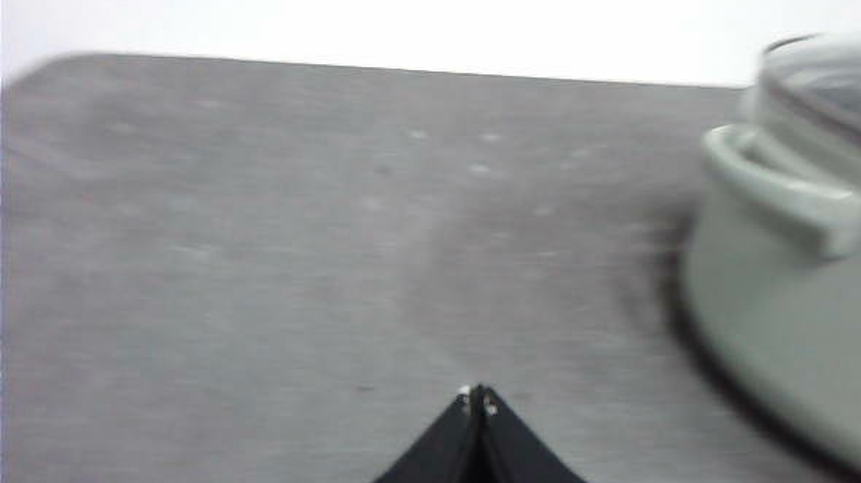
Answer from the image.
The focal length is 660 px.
I need to move sideways to line up with the pot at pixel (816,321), and the move is 13.3 centimetres right.
The photo places the pot at a depth of 26.2 centimetres.
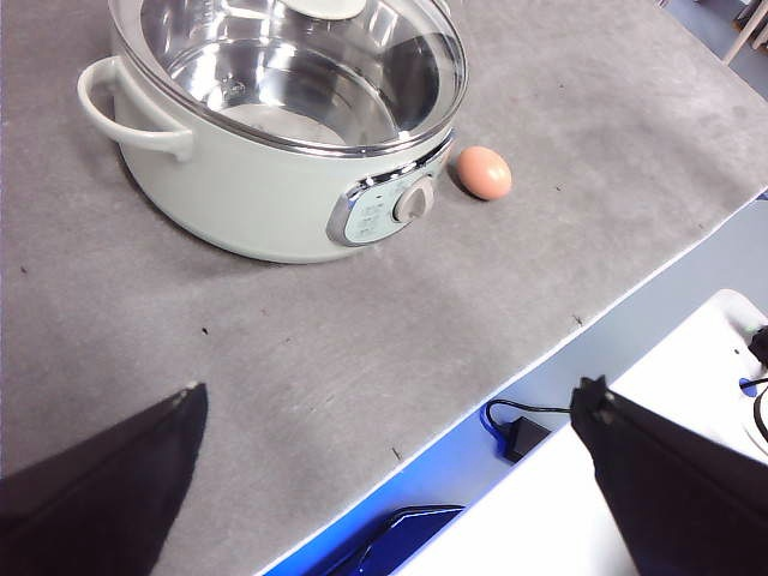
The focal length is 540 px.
I need to move sideways to line up with the lid, and the move is 8.0 centimetres left.
The photo places the pot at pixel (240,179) at a depth of 33.4 centimetres.
